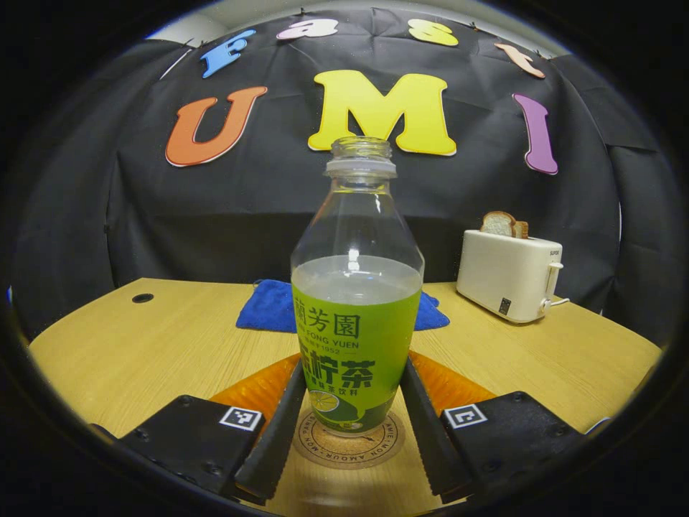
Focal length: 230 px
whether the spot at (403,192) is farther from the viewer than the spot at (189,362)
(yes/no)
Yes.
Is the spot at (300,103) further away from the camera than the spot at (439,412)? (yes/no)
Yes.
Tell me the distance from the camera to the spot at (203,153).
42.5 cm.
